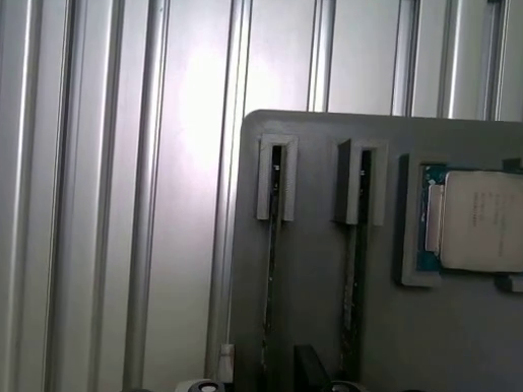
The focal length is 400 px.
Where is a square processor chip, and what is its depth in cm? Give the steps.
Pixel: (482, 216)
Opposite edges: (479, 271), (485, 170)
Size in the image = √((485 − 479)² + (271 − 170)²) = 101 px
True size ≈ 4.3 cm
Distance = focal length × true size / size in the image = 400 × 4.3 / 101 = 17.0 cm
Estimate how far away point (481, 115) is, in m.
0.19
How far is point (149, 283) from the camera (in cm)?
19.7
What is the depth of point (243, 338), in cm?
18.4
